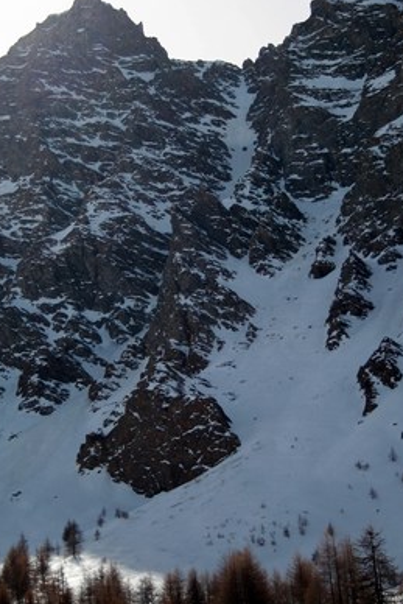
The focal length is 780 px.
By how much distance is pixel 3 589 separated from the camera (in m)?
77.5

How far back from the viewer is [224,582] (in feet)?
202

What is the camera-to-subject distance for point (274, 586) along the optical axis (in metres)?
78.3

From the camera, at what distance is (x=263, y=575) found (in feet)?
215

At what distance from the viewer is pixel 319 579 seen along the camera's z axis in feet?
232

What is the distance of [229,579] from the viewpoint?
61.0 metres
